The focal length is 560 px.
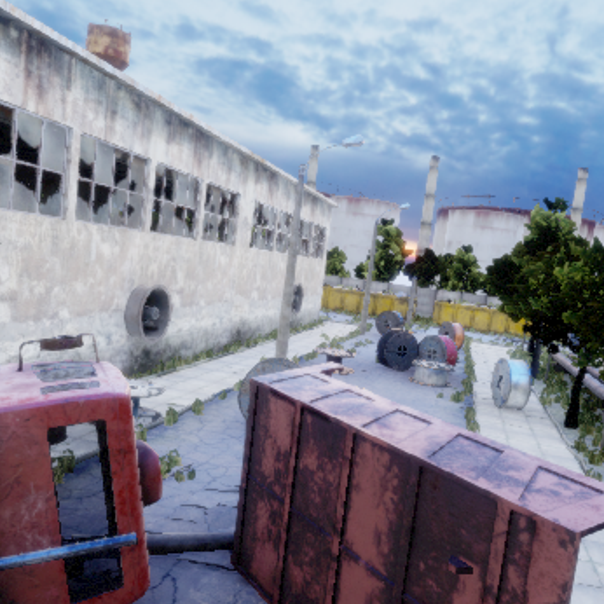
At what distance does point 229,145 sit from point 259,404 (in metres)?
20.0

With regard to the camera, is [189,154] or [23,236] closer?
[23,236]

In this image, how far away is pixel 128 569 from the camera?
7.12 m

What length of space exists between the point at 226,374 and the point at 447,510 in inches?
739

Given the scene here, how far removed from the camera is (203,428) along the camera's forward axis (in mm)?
16128

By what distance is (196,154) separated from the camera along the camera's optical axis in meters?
23.9

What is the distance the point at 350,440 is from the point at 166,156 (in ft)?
57.7

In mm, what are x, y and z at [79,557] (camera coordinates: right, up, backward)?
(-2844, -3325, -7419)

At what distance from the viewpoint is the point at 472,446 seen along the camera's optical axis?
21.2 ft

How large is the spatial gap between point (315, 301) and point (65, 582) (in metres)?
38.9

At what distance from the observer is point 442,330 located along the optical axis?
130 ft

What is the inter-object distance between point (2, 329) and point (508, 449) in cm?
1365

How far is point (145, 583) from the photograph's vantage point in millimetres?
7302

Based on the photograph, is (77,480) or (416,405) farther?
(416,405)

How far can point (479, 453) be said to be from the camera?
622cm

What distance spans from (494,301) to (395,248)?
13.6m

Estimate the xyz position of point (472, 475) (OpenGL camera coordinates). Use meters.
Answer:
(1.74, -1.77, -5.46)

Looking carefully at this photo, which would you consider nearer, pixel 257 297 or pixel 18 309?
pixel 18 309

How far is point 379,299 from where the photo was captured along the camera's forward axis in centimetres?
5972

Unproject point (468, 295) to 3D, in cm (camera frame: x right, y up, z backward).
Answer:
(1974, 65, -6402)

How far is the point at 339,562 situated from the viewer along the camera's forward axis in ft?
22.4

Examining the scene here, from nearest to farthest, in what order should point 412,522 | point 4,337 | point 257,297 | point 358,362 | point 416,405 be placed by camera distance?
point 412,522, point 4,337, point 416,405, point 358,362, point 257,297

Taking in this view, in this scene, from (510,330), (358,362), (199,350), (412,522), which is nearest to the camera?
(412,522)
